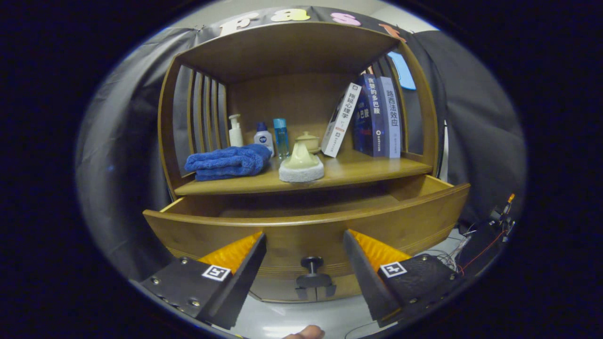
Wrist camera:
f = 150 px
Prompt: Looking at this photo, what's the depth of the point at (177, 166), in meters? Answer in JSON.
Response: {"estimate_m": 0.238}

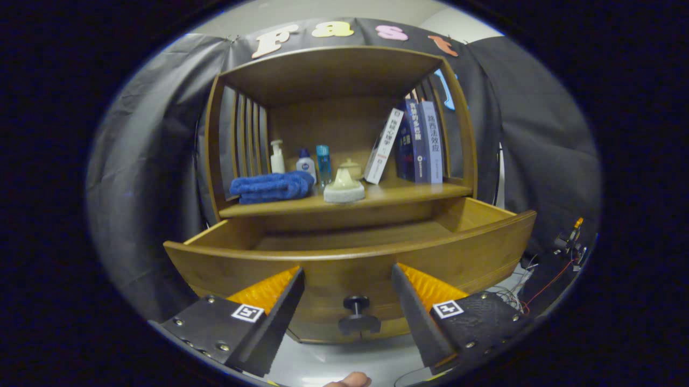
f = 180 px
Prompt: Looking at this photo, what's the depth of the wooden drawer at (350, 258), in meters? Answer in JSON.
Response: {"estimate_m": 0.138}

